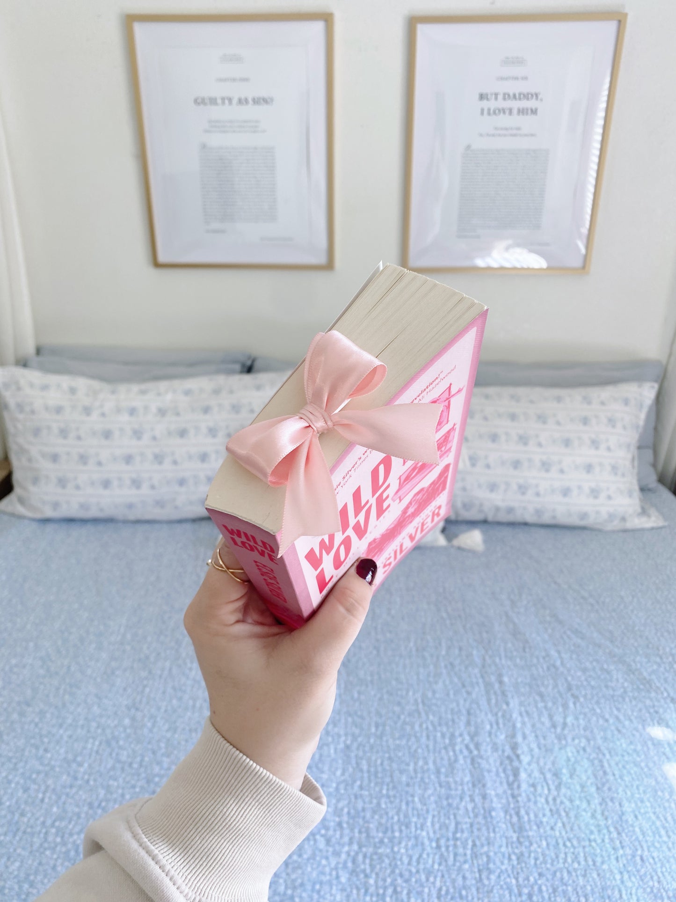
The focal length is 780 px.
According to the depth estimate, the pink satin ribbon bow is 27.6cm from the camera.
